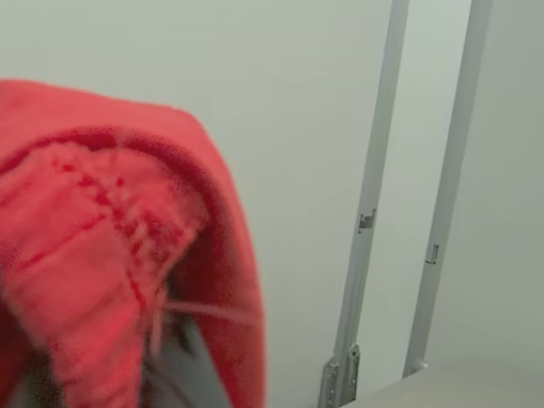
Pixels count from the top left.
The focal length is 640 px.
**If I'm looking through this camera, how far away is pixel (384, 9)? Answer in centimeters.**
~107.7 cm.

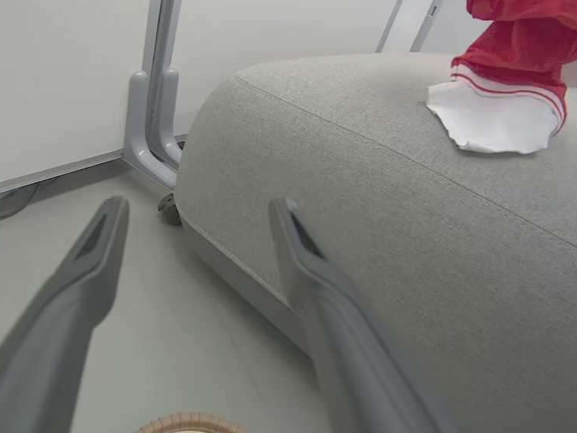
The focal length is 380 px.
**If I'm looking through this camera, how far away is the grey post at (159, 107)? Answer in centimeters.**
~72.2 cm.

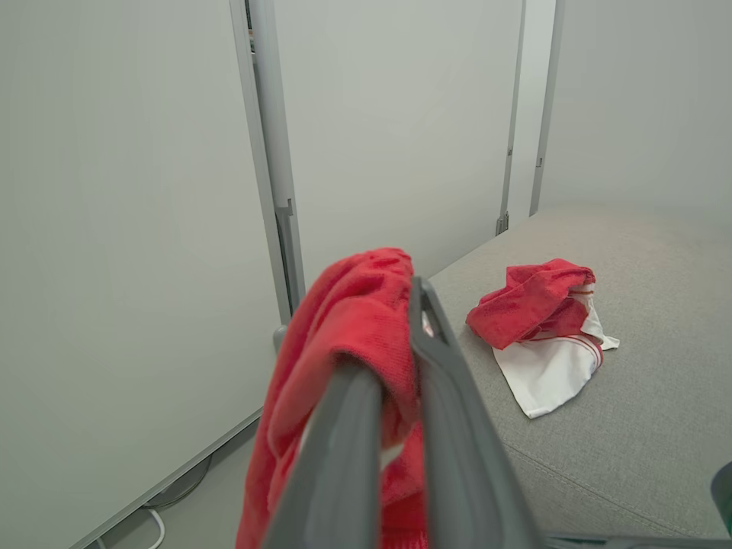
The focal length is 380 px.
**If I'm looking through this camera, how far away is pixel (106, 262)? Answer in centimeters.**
~55.0 cm.

